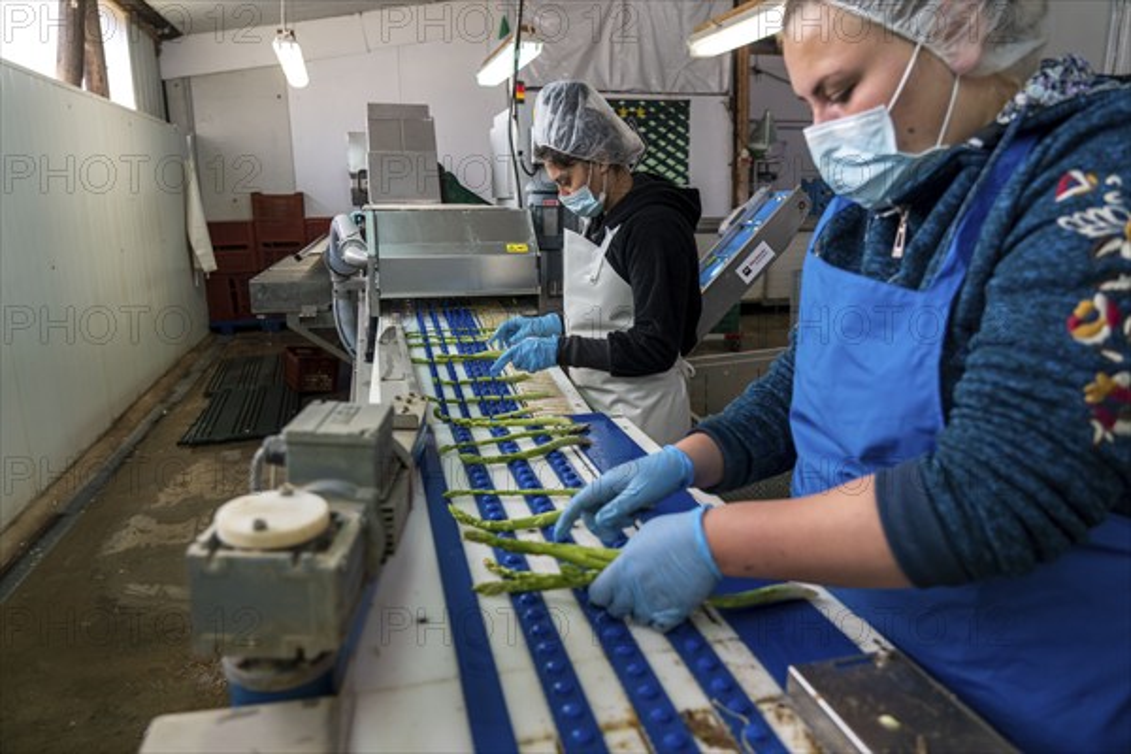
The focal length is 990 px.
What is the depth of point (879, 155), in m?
0.978
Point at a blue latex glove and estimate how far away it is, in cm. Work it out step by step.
Position in the image: (626, 494)
Edge pixels: (555, 536), (688, 458)
Apparent size = √((688 - 555)² + (536 - 458)²) = 154 px
True size ≈ 18.1 cm
Depth = focal length × true size / apparent size = 990 × 18.1 / 154 = 116.4 cm
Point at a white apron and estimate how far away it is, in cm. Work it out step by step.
Position in the image: (617, 315)
Edge pixels: (566, 232), (666, 443)
Apparent size = √((666 - 566)² + (443 - 232)²) = 233 px
True size ≈ 47.5 cm
Depth = focal length × true size / apparent size = 990 × 47.5 / 233 = 201.8 cm
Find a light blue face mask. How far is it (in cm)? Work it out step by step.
Position in the image: (871, 149)
Edge pixels: (824, 180), (960, 80)
Apparent size = √((960 - 824)² + (180 - 80)²) = 169 px
True size ≈ 16.9 cm
Depth = focal length × true size / apparent size = 990 × 16.9 / 169 = 99.0 cm
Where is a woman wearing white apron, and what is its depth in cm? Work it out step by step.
Position in the image: (613, 270)
Edge pixels: (587, 85), (655, 440)
Apparent size = √((655 - 587)² + (440 - 85)²) = 361 px
True size ≈ 72.1 cm
Depth = focal length × true size / apparent size = 990 × 72.1 / 361 = 197.7 cm
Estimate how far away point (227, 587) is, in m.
0.791
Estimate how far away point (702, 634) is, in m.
0.997
